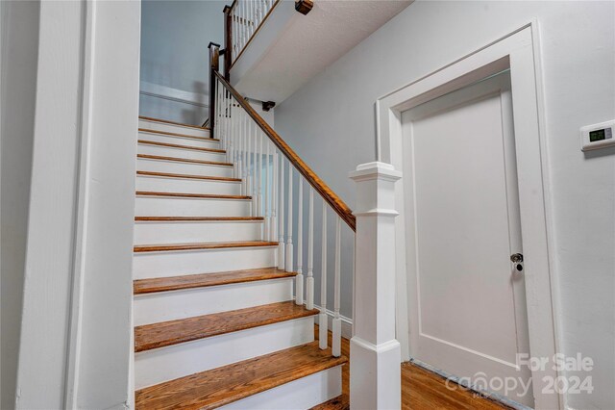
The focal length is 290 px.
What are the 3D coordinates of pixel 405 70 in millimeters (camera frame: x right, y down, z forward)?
(709, -974, 2121)

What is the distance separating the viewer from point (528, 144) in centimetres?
151

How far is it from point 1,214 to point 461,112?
85.9 inches

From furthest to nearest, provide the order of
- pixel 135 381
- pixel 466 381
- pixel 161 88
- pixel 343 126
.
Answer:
pixel 161 88 → pixel 343 126 → pixel 466 381 → pixel 135 381

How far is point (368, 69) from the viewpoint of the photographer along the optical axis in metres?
2.43

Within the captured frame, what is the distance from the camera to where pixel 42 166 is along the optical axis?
0.42m

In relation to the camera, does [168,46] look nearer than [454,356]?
No

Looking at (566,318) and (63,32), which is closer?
(63,32)

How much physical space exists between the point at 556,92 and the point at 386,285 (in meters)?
1.27

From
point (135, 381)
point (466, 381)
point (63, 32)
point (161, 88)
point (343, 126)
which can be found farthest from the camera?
point (161, 88)

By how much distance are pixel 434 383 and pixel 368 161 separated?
162 centimetres

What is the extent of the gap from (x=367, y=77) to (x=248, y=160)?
1.22m

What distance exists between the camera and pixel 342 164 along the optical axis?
2680mm

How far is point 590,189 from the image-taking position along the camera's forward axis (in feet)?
4.32

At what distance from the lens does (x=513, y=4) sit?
1.58 meters

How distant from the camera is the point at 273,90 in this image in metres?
3.43

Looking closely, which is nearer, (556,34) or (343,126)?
(556,34)

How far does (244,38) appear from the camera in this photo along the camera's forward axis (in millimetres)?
3170

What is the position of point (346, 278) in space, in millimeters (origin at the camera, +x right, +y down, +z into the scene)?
(334, 630, 2502)

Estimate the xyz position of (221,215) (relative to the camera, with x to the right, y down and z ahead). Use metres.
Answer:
(-0.68, 0.08, 2.29)

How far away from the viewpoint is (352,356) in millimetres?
1259

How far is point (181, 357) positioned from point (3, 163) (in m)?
1.17

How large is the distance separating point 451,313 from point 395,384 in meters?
0.92
